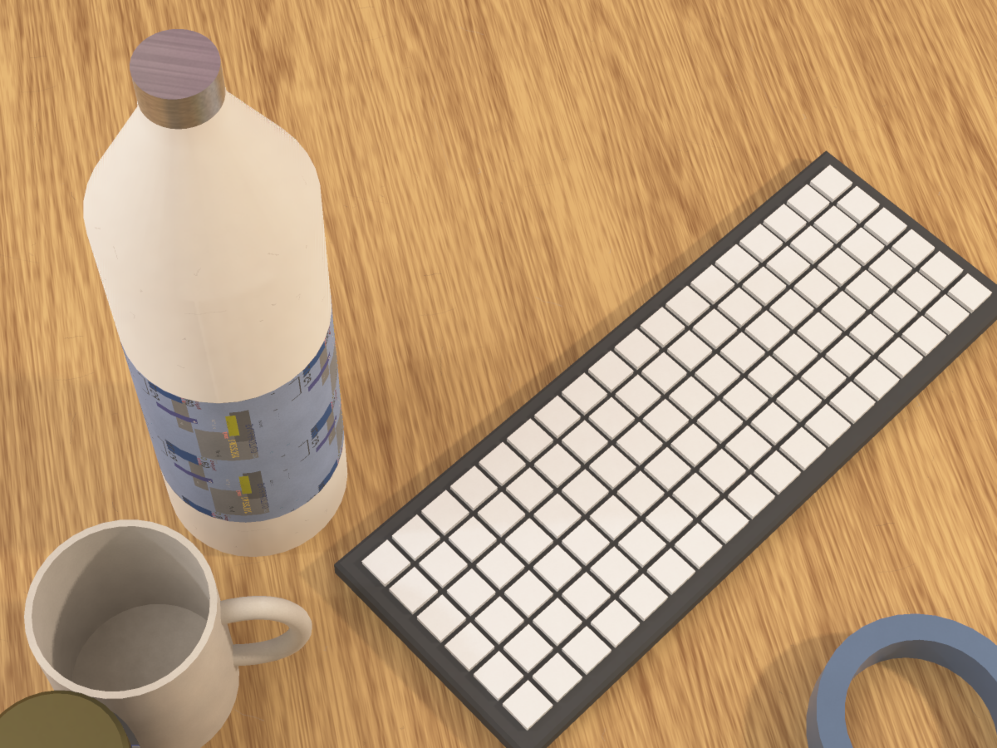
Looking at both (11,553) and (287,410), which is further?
(11,553)

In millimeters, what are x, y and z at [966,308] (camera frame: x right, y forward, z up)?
(243, 880, 34)

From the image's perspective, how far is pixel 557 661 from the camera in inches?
30.53

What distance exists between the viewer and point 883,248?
89.7 centimetres

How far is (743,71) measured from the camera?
0.971 m

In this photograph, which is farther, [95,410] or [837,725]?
[95,410]

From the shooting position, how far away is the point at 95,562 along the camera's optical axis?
739mm

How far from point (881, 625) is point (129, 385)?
387mm

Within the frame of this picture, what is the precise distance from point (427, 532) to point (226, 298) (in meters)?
0.226

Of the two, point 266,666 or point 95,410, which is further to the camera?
point 95,410

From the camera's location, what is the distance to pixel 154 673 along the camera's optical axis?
0.779 metres

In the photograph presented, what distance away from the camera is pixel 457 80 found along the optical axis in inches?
37.81

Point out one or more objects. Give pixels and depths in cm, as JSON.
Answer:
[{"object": "mug", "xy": [145, 627], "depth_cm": 79.0}, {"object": "bottle", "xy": [222, 302], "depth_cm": 61.5}]

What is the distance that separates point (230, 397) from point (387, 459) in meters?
0.177

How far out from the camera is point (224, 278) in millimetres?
608

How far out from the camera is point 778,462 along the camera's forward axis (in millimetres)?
829

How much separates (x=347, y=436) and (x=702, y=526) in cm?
18.1

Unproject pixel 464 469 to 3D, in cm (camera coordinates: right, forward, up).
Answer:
(-1.6, 82.5, -4.6)
